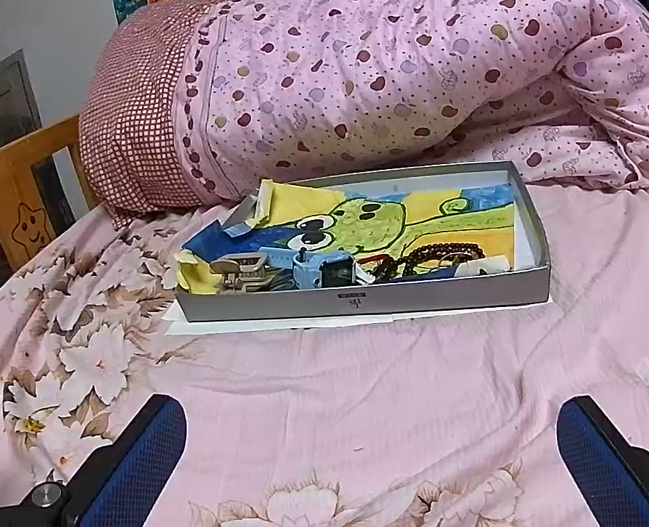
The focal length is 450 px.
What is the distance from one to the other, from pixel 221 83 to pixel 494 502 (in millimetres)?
605

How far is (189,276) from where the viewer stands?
449 millimetres

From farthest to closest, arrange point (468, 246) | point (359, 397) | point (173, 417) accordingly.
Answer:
point (468, 246), point (359, 397), point (173, 417)

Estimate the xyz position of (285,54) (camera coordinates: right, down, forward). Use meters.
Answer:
(-0.059, -0.289, 0.569)

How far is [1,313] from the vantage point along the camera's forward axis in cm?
48.9

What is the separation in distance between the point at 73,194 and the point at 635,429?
1.83 m

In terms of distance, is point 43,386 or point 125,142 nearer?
point 43,386

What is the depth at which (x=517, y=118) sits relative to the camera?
0.53 meters

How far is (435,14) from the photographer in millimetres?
485

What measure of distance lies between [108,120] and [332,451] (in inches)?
25.07

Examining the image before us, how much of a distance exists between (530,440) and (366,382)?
0.12 m

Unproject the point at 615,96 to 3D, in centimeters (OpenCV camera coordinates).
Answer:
(33.0, -19.7, 40.8)

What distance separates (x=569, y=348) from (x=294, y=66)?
0.48m

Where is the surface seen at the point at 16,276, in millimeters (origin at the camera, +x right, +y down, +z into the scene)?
(-472, 16, 562)

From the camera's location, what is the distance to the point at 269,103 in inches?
21.82

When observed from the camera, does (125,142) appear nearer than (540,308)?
No

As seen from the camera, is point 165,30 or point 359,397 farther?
point 165,30

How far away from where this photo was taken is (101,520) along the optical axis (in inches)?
2.64

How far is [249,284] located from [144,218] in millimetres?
384

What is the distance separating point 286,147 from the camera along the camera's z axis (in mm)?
578

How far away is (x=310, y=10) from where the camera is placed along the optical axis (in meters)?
0.59

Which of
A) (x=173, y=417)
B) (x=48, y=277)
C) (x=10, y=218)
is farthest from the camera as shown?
(x=10, y=218)

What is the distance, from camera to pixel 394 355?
322mm
